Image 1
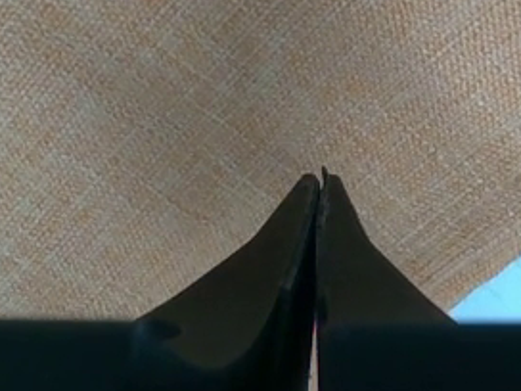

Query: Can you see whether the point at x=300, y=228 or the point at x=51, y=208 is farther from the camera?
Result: point at x=51, y=208
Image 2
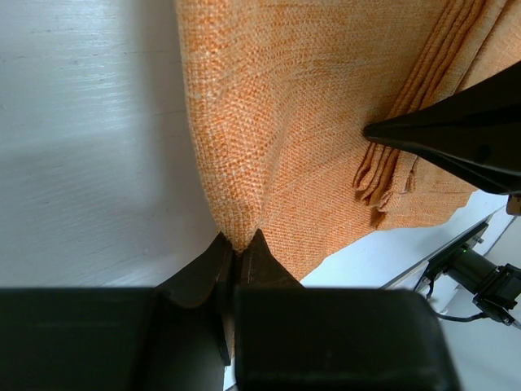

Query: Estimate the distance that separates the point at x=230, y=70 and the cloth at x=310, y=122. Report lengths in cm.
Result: 6.8
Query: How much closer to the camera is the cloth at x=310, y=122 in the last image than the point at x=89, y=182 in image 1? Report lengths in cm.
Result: 5.7
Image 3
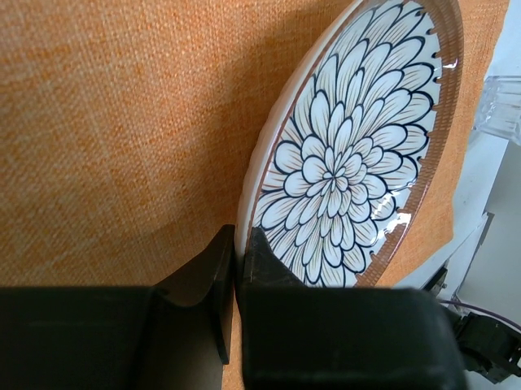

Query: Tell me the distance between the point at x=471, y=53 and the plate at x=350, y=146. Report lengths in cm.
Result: 17.6
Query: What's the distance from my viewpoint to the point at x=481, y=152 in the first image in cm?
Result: 20.9
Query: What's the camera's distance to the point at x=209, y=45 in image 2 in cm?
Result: 9.6
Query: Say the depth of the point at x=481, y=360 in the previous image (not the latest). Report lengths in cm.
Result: 85.4
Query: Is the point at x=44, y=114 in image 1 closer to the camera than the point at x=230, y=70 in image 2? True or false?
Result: False.
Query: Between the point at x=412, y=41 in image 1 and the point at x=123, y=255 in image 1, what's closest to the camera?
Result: point at x=412, y=41 in image 1
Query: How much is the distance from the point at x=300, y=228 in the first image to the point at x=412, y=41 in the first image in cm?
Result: 9.3
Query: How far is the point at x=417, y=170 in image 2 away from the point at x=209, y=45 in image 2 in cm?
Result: 18.1
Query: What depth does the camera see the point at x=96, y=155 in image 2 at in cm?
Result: 11.6
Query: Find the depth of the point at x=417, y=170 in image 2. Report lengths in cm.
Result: 22.1
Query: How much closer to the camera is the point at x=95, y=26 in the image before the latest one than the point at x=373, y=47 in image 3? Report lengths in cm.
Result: 6.8
